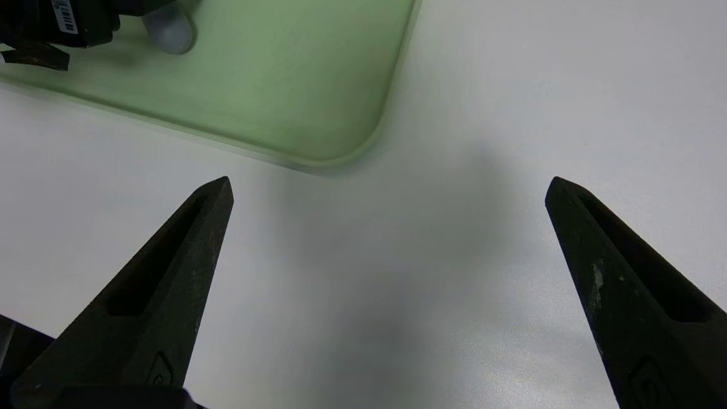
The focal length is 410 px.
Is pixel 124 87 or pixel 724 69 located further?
pixel 124 87

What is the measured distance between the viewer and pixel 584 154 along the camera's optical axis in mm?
199

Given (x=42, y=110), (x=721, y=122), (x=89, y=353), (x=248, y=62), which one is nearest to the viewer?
(x=89, y=353)

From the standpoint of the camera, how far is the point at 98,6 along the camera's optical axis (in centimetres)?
18.2

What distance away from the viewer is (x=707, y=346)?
65 mm

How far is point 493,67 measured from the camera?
0.21 m

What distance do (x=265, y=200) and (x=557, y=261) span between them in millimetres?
152

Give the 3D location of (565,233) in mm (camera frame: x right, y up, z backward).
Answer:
(51, -7, -106)

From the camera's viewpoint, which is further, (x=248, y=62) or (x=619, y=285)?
(x=248, y=62)

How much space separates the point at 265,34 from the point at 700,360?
0.774ft

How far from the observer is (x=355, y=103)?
22.1cm

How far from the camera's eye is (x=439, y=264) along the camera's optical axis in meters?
0.21

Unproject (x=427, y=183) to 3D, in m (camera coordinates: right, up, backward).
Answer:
(0.032, 0.011, -0.212)

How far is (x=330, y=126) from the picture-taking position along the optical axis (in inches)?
8.77

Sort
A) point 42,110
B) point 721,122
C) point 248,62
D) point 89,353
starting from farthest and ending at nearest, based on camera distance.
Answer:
1. point 42,110
2. point 248,62
3. point 721,122
4. point 89,353

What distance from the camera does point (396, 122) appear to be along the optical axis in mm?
218

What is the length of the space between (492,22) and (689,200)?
12.5 centimetres

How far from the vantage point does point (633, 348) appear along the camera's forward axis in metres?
0.08

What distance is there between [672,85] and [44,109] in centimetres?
35.9

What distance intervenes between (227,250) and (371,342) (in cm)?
9.4

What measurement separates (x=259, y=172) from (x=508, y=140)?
5.22 inches

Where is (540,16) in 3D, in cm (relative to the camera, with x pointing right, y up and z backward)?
(8.9, 9.4, -20.9)

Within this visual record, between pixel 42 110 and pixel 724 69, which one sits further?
pixel 42 110
